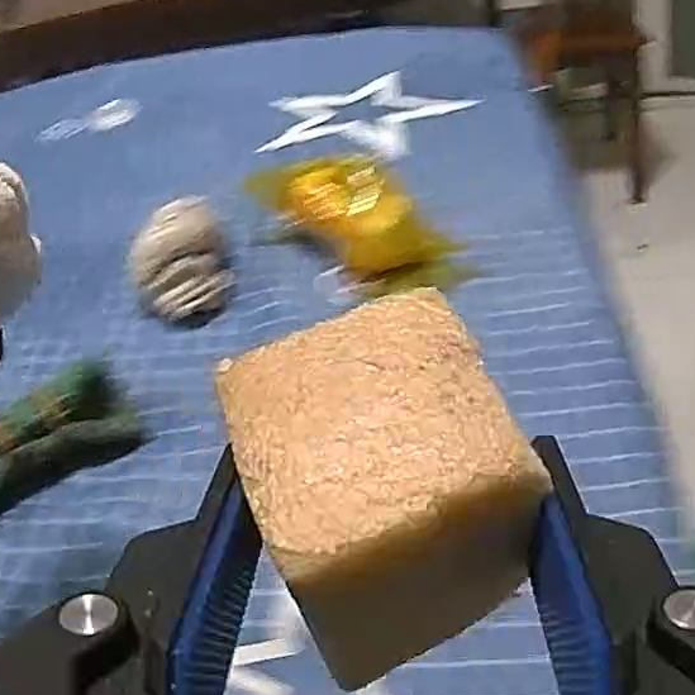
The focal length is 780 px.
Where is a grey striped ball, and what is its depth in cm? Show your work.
Location: (181, 255)
Endpoints: (132, 284), (228, 246)
Size in pixels = √((228 - 132)² + (284 - 246)²) = 103 px
Real size ≈ 5.1 cm
Depth = focal length · real size / size in pixels = 780 · 5.1 / 103 = 38.6 cm
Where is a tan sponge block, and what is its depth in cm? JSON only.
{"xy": [376, 455], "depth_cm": 10.3}
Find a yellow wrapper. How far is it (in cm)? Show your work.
Location: (361, 212)
Endpoints: (330, 253), (403, 185)
Size in pixels = √((403 - 330)² + (253 - 185)²) = 100 px
Real size ≈ 4.8 cm
Depth = focal length · real size / size in pixels = 780 · 4.8 / 100 = 37.4 cm
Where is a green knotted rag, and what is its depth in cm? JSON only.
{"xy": [36, 434], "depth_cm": 27.9}
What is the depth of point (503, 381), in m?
0.300
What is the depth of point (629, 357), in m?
0.301
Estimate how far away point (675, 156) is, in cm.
198.2
